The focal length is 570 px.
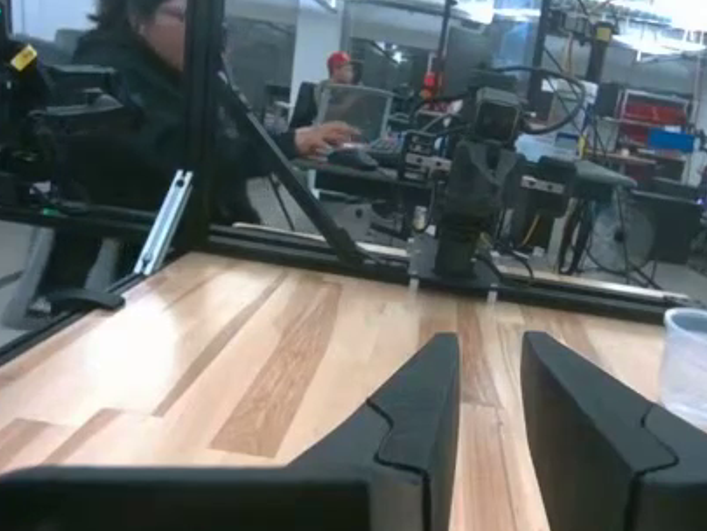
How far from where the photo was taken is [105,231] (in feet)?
2.607

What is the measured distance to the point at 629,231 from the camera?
355.5cm

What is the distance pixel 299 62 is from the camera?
167.66 inches

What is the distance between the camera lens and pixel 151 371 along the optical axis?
0.491m

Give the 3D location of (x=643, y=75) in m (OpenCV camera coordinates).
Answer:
(2.203, -1.446, 4.021)

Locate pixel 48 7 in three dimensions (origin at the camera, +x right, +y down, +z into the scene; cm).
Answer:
(-179.4, -153.6, 363.1)

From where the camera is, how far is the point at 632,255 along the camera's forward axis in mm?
3600

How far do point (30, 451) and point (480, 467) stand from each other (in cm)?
29.4

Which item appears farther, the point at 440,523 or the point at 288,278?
the point at 288,278

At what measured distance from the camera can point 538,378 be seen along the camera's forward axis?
8.8cm

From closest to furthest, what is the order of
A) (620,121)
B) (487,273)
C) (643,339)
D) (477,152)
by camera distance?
(477,152)
(643,339)
(487,273)
(620,121)

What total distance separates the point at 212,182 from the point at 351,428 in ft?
2.435

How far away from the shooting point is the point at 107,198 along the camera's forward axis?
0.932m

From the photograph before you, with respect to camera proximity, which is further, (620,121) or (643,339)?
(620,121)

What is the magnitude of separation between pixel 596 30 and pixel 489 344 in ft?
4.983

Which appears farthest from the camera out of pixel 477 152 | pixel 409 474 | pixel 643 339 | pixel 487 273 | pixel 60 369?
pixel 487 273

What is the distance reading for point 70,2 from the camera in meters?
3.639

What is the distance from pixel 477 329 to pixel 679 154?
3991mm

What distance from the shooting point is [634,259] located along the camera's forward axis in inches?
142.26

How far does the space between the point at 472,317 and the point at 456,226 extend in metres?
0.134

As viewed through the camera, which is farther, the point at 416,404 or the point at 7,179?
the point at 7,179

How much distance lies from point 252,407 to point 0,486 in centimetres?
42.8

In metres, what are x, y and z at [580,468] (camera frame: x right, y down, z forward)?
(0.030, 0.027, 0.071)
